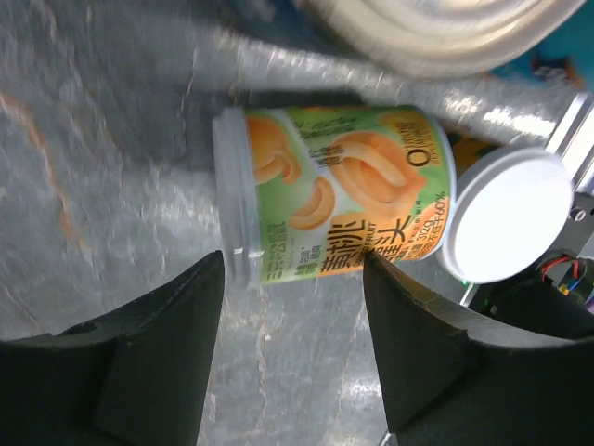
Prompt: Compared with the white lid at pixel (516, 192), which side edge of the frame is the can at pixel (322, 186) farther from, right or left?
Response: right

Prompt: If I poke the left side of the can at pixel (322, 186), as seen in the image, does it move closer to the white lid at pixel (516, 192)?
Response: yes

